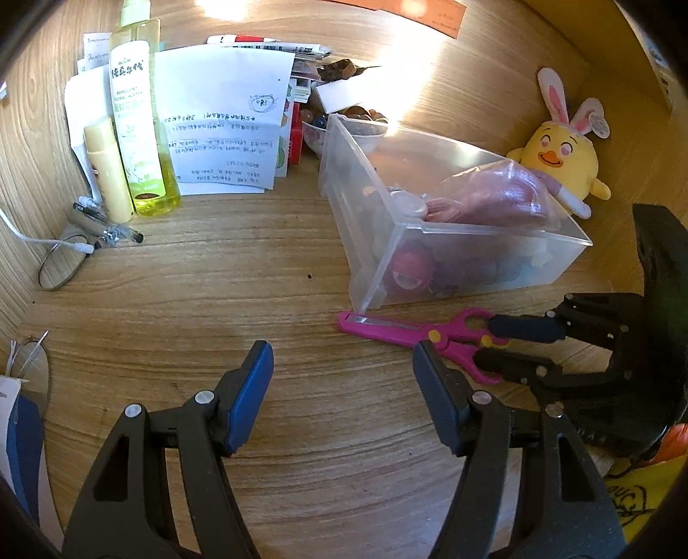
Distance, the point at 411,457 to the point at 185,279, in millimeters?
179
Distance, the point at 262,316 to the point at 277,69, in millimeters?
173
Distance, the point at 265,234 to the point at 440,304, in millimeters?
145
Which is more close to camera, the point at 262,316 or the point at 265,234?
point at 262,316
